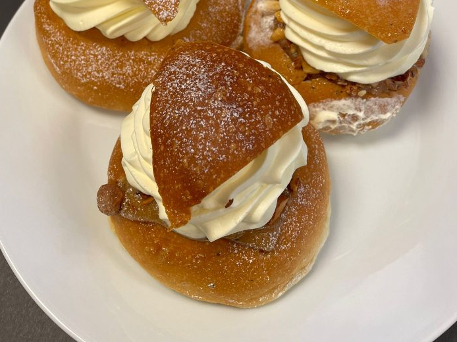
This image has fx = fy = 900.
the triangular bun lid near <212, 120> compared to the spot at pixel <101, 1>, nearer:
The triangular bun lid near <212, 120>
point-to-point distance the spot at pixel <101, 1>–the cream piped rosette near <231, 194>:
13 centimeters
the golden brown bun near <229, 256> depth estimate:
41 centimeters
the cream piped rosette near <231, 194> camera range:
38 centimeters
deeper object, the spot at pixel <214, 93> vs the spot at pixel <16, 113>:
The spot at pixel <16, 113>
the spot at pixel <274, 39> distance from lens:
47 centimeters
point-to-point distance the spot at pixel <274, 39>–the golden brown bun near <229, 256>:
12 centimeters
